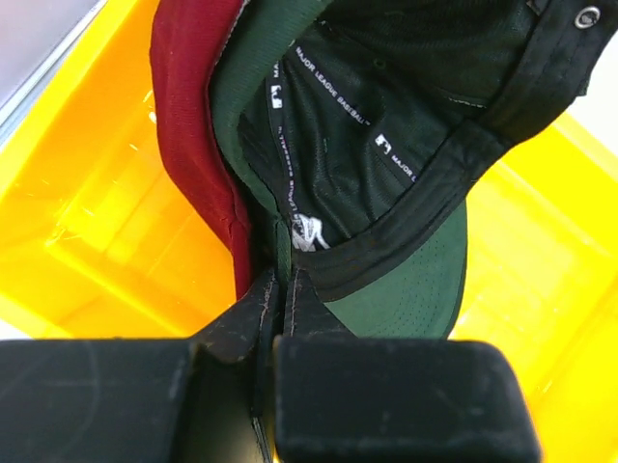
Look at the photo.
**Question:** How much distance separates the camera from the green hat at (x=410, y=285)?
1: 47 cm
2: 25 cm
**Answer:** 2

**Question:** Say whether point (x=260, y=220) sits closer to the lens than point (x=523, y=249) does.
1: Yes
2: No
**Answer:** 1

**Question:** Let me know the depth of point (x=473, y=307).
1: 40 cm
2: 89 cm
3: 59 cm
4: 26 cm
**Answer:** 4

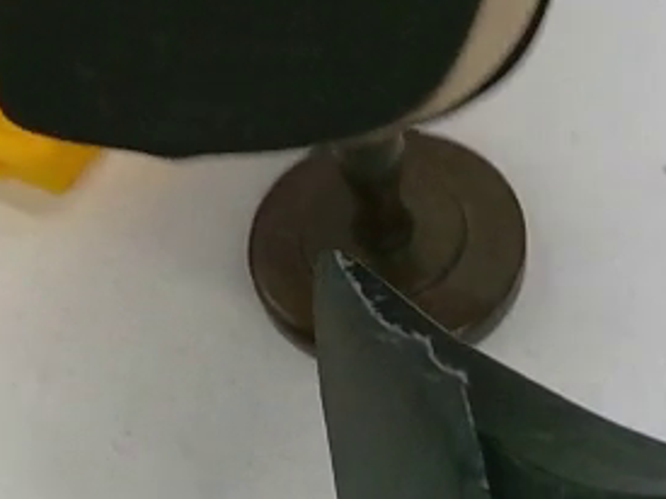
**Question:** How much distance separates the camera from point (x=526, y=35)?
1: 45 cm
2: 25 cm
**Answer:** 2

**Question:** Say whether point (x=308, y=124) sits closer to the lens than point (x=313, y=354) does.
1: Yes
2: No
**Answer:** 1

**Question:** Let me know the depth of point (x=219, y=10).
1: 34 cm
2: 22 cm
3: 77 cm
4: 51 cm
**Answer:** 2

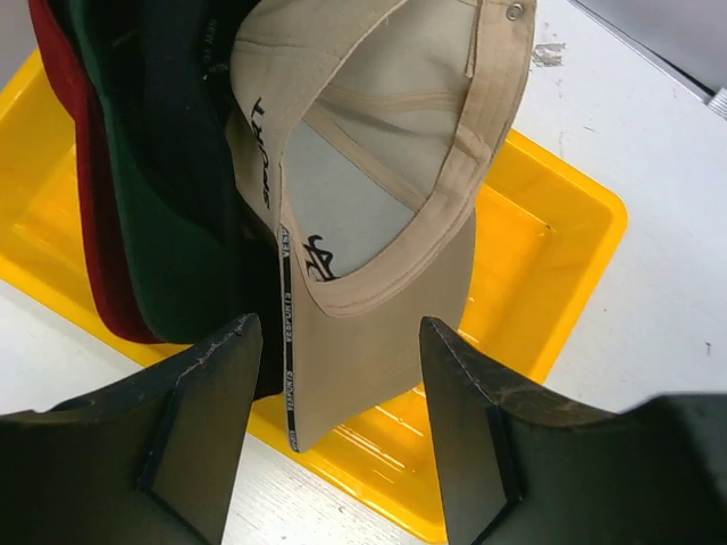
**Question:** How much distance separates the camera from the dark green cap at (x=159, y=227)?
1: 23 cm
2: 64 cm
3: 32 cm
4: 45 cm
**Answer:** 1

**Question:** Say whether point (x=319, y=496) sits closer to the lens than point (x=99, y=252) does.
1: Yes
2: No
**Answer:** 2

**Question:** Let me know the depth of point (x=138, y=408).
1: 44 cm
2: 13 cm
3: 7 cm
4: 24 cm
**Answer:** 3

